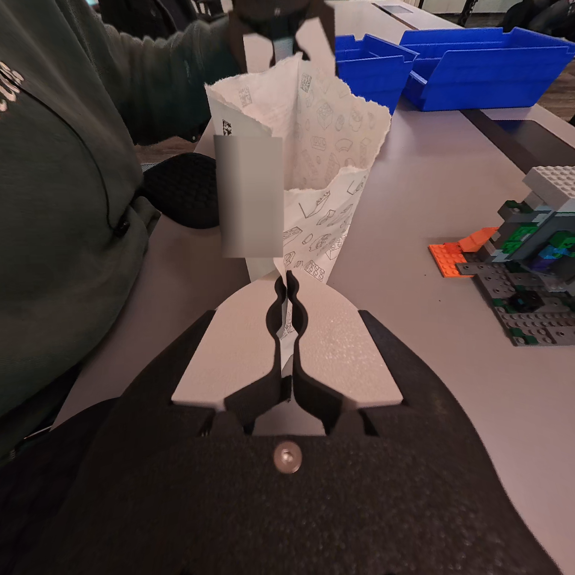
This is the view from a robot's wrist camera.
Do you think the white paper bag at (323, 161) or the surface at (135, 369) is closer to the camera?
white paper bag at (323, 161)
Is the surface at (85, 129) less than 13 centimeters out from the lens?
Nope.
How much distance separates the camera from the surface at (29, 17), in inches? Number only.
7.6
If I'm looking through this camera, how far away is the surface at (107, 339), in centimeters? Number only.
22.5
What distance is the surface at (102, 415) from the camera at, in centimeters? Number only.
17.3
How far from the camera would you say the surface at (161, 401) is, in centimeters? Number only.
6.4
